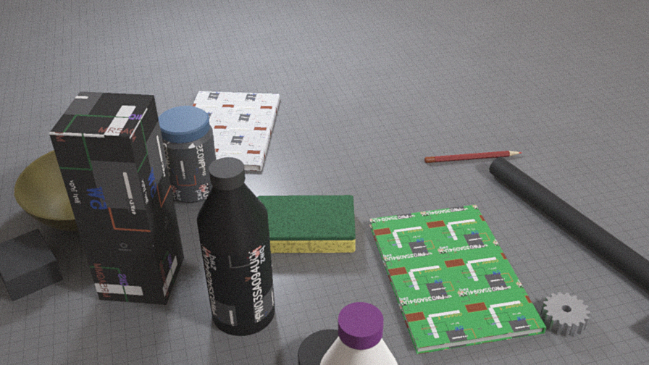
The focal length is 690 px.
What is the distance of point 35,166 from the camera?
2.698 ft

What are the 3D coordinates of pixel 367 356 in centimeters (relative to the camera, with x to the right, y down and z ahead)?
(2.8, 11.5, 45.8)

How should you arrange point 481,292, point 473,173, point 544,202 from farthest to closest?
point 473,173 > point 544,202 > point 481,292

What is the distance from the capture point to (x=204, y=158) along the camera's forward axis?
2.627 feet

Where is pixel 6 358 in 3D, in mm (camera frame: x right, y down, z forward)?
(-300, 167, 655)

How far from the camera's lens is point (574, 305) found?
0.680 m

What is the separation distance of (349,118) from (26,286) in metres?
0.477

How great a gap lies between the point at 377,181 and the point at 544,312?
272 mm

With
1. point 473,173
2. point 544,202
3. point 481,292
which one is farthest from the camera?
point 473,173

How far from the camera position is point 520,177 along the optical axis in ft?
2.719

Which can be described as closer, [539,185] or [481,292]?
[481,292]

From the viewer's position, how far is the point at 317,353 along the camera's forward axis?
0.627 meters

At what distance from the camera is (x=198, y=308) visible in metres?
0.702

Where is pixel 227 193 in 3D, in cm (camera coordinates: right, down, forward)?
(-8.2, 0.9, 58.8)

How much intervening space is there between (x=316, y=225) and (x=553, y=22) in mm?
697

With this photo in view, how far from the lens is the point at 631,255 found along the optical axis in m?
0.722

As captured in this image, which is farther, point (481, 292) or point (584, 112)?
point (584, 112)

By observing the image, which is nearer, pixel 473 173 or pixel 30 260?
pixel 30 260

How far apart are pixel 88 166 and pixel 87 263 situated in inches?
7.51

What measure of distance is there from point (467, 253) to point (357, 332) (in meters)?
0.330

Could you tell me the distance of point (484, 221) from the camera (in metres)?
0.788

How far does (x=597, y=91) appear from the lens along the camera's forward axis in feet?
3.388

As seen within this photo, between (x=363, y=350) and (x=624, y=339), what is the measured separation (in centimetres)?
34.0
